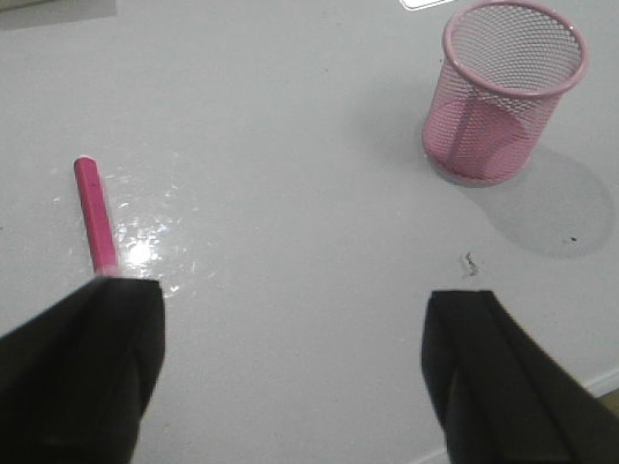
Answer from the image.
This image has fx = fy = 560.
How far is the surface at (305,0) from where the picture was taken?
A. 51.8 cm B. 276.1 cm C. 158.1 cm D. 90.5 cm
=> A. 51.8 cm
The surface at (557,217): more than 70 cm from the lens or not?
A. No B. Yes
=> A. No
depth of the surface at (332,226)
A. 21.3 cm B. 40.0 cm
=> B. 40.0 cm
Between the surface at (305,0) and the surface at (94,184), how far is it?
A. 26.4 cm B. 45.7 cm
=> A. 26.4 cm
